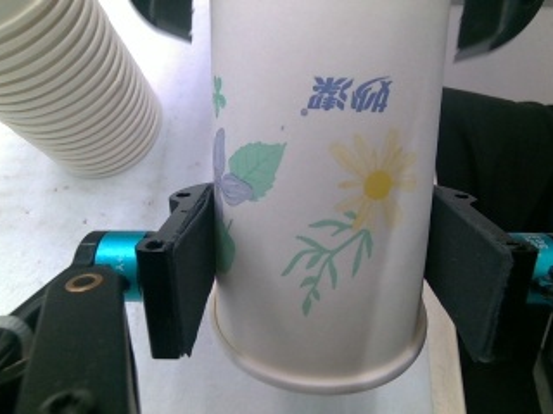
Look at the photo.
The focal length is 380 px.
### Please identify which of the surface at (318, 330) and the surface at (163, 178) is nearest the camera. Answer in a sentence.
Of the surface at (318, 330) and the surface at (163, 178), the camera is closer to the surface at (318, 330).

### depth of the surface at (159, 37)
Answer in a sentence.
The surface at (159, 37) has a depth from the camera of 263 millimeters.

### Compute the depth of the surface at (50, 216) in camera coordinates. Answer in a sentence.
In camera coordinates, the surface at (50, 216) has a depth of 219 millimeters.

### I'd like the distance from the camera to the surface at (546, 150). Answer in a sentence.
The depth at the surface at (546, 150) is 293 millimeters.

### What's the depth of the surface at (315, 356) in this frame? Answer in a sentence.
From the look of it, the surface at (315, 356) is 84 millimeters from the camera.

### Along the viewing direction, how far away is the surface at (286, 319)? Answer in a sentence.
The surface at (286, 319) is at a depth of 83 millimeters.

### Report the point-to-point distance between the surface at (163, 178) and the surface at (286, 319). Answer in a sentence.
Measured in 3D, the distance from the surface at (163, 178) to the surface at (286, 319) is 158 millimeters.

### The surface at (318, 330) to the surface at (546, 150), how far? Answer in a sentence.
The segment joining the surface at (318, 330) and the surface at (546, 150) has a length of 304 millimeters.

